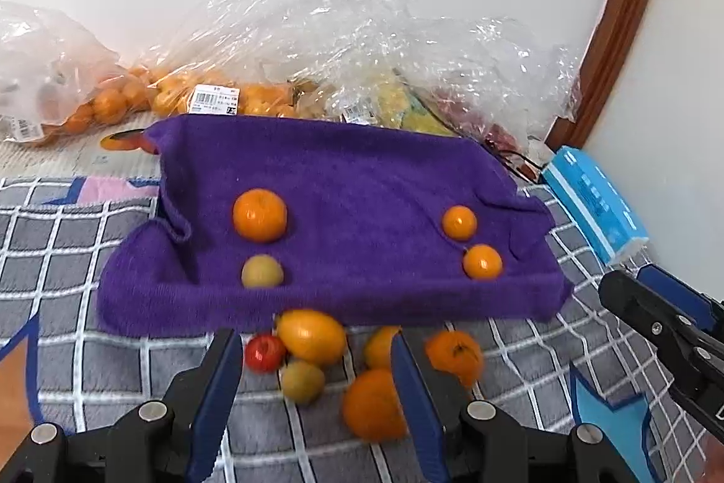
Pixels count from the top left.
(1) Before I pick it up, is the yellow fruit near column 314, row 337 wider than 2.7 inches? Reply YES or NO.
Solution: NO
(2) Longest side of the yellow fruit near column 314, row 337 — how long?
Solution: Roughly 1.7 inches
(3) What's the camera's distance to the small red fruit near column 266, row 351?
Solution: Roughly 8.3 inches
